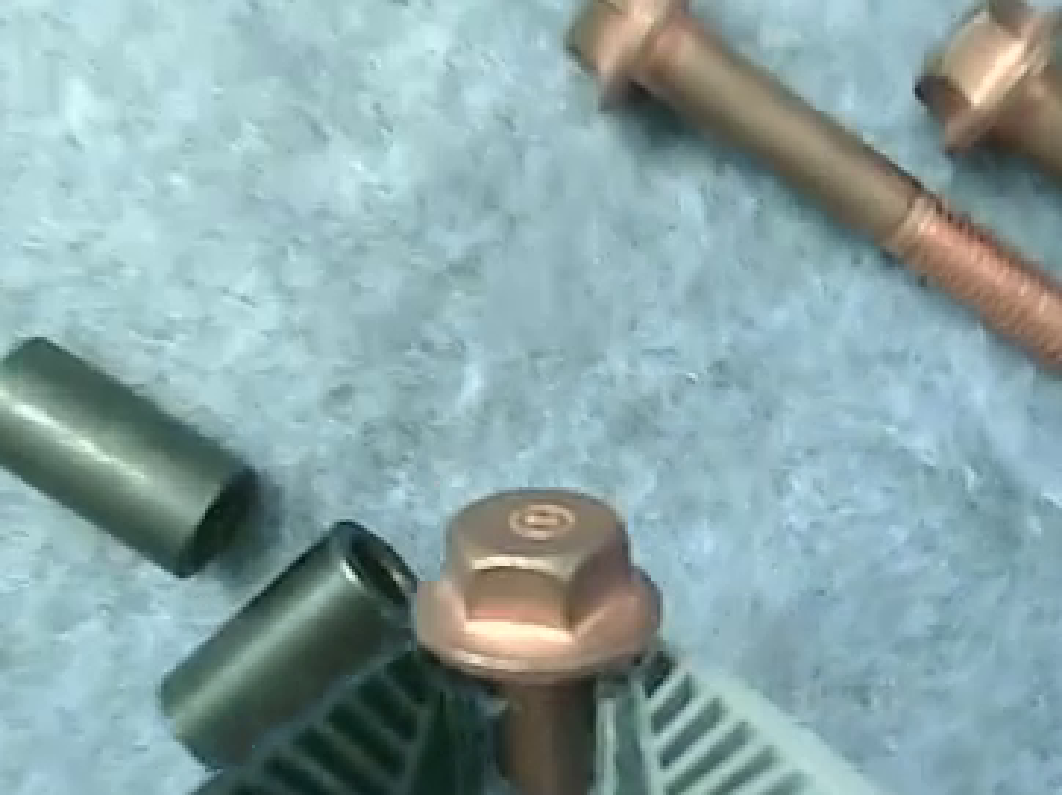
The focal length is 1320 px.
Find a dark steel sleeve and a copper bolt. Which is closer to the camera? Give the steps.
Dark steel sleeve: pixel (48, 418), depth ≈ 17.2 cm
Copper bolt: pixel (635, 30), depth ≈ 15.2 cm
Comparison: 15.2 < 17.2
Answer: copper bolt
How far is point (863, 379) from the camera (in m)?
0.170
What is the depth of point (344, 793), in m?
0.098
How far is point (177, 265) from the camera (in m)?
0.181
